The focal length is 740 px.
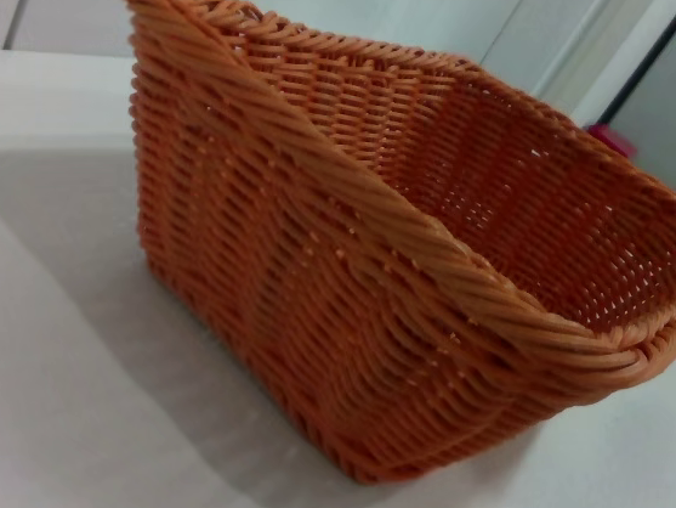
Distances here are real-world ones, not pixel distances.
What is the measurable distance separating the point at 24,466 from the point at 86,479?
0.012m

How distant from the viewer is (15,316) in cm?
16.9

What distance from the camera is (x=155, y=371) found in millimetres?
177

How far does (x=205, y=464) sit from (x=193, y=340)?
40 mm

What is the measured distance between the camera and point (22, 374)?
15.7 centimetres

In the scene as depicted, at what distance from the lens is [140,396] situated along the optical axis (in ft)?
0.551

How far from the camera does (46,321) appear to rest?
0.172 m

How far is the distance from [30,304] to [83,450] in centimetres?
4.2

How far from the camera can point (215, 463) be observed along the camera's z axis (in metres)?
0.163

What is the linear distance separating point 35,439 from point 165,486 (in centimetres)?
2.7

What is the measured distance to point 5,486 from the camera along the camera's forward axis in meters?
0.136

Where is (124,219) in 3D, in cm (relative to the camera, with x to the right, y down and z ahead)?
(-6.3, -1.0, 21.9)

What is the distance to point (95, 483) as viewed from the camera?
0.475 feet

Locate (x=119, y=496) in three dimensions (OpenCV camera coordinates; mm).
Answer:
(-43, 47, 145)

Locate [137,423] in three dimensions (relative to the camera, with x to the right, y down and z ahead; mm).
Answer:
(-43, 37, 161)

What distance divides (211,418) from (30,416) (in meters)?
0.040

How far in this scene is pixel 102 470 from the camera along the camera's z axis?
0.148 metres

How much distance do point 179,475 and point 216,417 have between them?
0.021 m
